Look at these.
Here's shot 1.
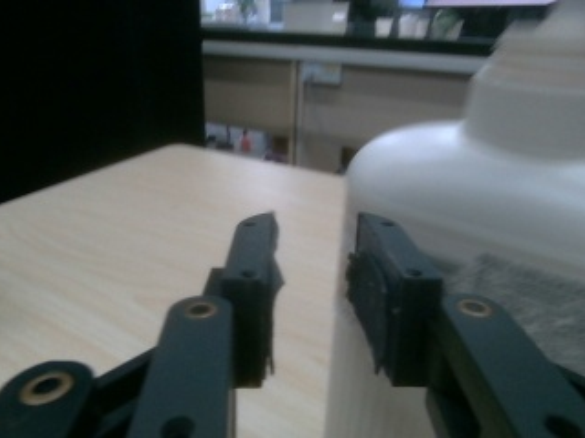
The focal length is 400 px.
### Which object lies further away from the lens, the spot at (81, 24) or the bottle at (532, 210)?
the spot at (81, 24)

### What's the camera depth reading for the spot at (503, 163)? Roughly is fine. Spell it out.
ten centimetres

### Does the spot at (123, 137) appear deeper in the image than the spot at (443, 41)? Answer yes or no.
yes

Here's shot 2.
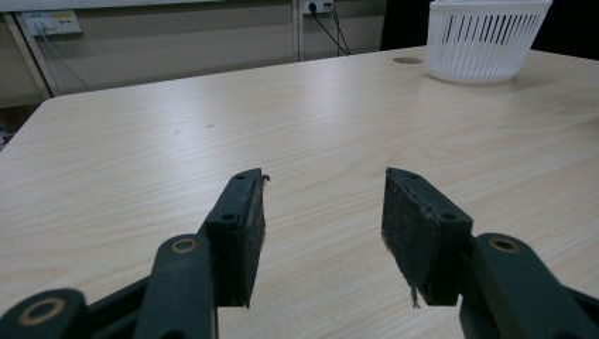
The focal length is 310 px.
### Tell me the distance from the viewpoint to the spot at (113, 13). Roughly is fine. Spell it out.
one hundred twenty-nine centimetres

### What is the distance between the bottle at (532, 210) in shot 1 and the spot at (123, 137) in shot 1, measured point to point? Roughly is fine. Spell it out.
one hundred fifty-one centimetres

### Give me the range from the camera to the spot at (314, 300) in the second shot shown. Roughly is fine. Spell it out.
sixteen centimetres

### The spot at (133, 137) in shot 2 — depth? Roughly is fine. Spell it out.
thirty-three centimetres

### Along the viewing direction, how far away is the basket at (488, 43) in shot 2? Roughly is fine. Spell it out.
forty-three centimetres

